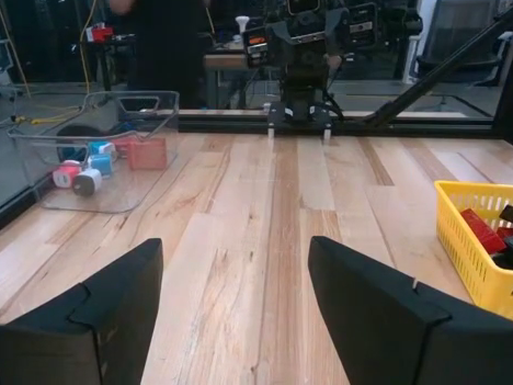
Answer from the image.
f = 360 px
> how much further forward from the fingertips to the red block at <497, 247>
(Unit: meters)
0.177 meters
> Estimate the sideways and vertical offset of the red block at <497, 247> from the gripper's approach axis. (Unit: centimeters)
Right by 24.3 centimeters, then down by 9.6 centimeters
